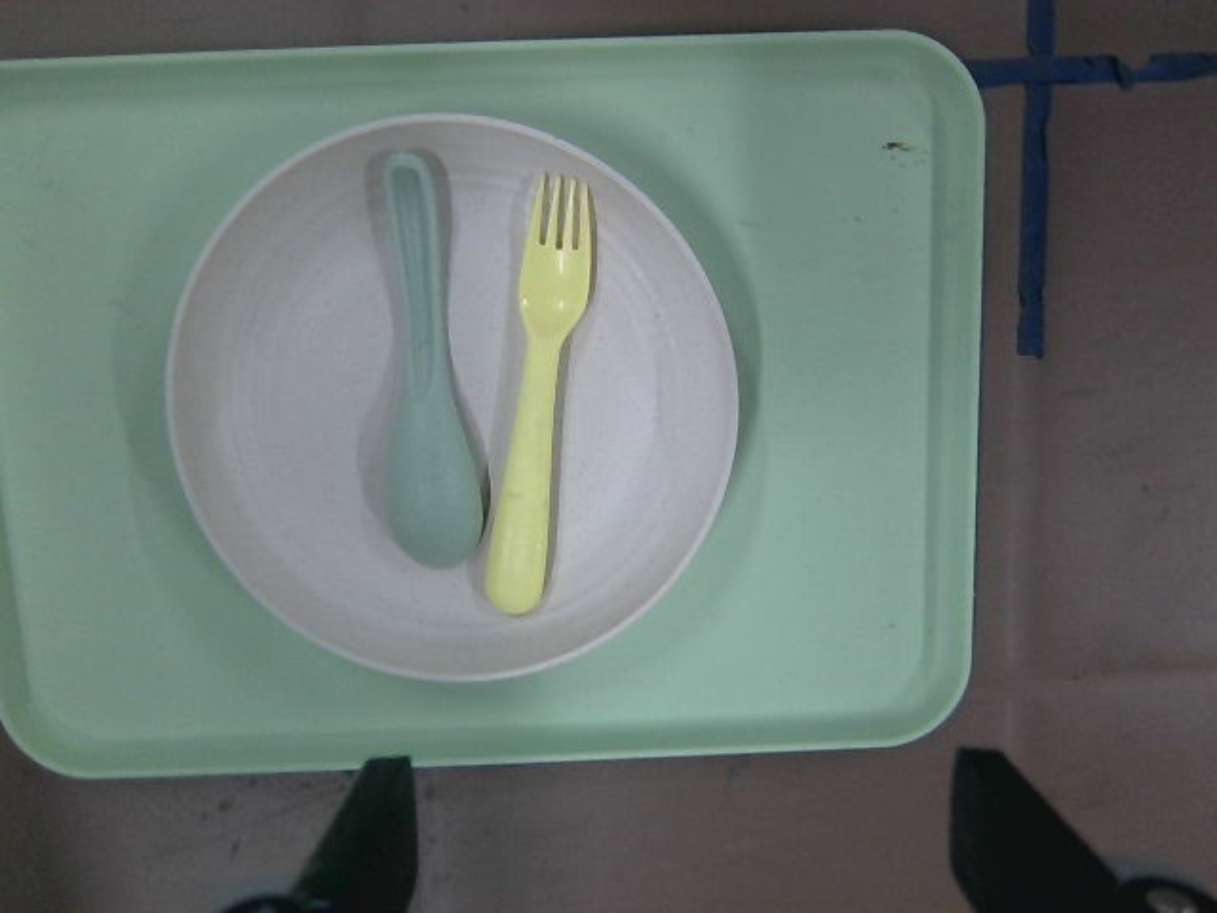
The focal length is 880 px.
1. The fork @ x=560, y=246 is where the plate @ x=280, y=347 has to end up. Which way does it move, left or right?
Right.
2. is the plate @ x=280, y=347 less than 100 mm across
Nope.
